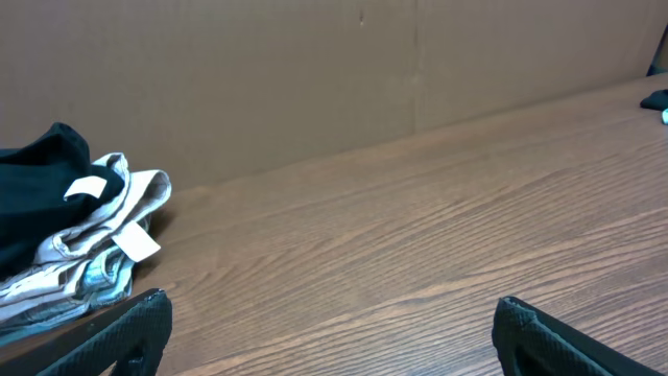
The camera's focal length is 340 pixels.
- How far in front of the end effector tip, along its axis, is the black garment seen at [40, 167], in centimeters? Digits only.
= 26.6
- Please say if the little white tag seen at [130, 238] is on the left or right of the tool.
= left
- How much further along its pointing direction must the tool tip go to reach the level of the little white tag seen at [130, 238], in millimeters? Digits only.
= 254
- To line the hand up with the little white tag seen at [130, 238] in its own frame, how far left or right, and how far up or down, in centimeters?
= left by 23.6 / down by 15.1
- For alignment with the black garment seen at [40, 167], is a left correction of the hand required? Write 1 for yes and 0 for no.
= 1
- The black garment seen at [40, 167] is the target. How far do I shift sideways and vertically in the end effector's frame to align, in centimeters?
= left by 32.0 / down by 6.7
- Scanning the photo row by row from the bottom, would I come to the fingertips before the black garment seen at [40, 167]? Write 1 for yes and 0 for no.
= 1
